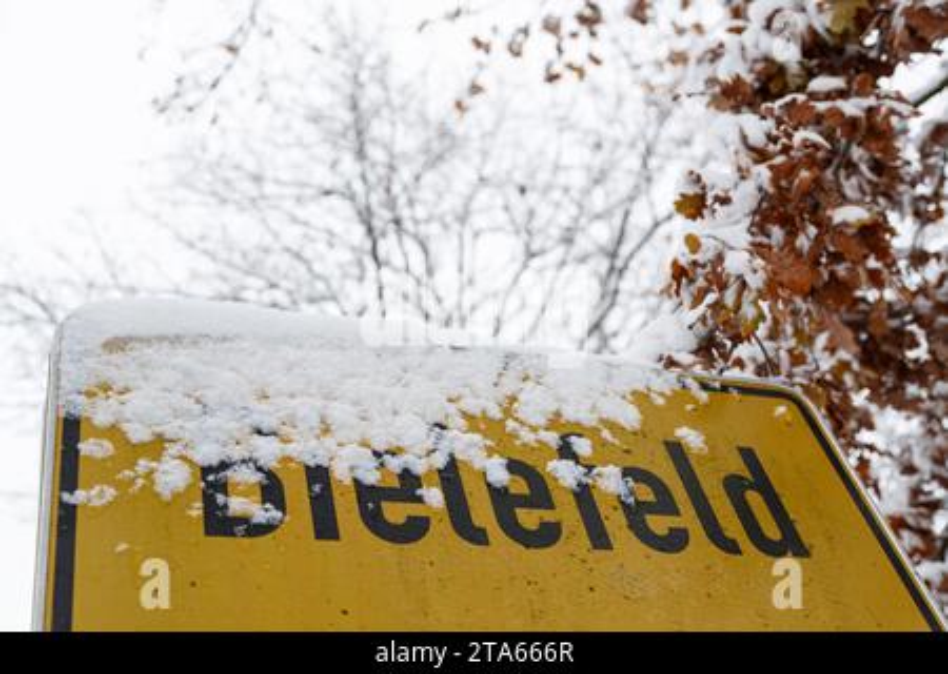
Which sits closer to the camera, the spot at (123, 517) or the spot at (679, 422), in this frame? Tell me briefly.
The spot at (123, 517) is in front.
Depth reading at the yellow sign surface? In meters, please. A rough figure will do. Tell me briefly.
It's 1.7 m away.
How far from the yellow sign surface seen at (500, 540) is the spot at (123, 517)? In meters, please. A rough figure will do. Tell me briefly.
Best guess: 0.4 m.
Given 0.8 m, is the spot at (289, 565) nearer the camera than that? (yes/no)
No
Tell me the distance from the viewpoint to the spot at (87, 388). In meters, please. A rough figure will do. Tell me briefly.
Depth: 1.7 m.
